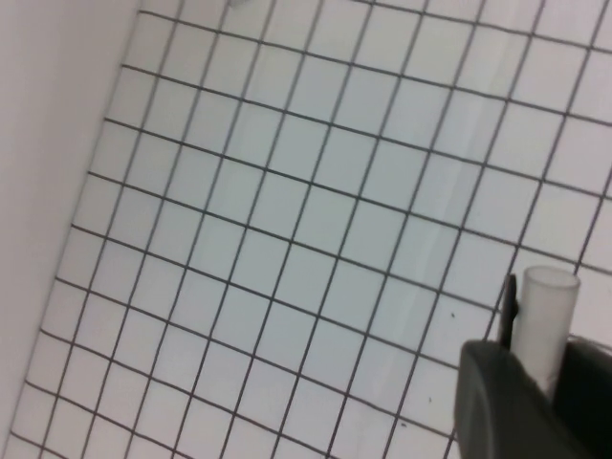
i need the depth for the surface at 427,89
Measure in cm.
43.5 cm
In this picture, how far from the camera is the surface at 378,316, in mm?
434 mm
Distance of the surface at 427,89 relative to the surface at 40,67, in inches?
11.1 in
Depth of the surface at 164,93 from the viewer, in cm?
49.7 cm
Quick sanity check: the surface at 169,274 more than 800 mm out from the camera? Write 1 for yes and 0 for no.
0
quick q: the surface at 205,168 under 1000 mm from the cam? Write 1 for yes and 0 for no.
1
